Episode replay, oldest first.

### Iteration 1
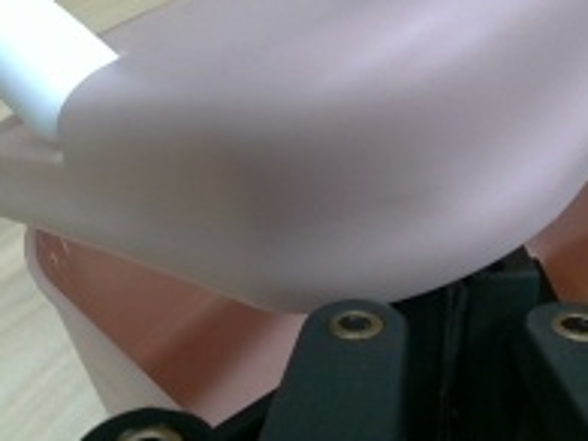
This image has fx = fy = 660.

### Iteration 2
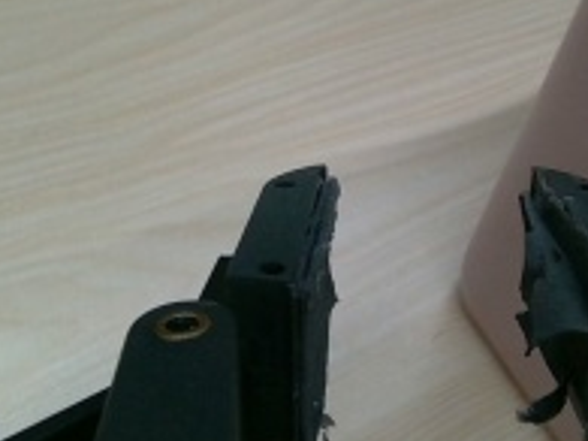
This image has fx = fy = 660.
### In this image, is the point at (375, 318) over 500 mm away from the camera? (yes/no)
No

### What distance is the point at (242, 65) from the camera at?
~289 mm

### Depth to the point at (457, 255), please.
~237 mm

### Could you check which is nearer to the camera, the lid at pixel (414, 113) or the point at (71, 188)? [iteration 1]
The lid at pixel (414, 113)

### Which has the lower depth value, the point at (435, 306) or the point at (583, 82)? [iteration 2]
The point at (583, 82)

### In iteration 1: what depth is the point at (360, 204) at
~80 mm

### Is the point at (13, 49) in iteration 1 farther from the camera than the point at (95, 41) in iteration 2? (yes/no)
No

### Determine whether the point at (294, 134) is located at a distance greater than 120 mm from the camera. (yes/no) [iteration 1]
No

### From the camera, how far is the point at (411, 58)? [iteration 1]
~78 mm

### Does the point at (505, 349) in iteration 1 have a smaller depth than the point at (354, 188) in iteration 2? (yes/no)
Yes

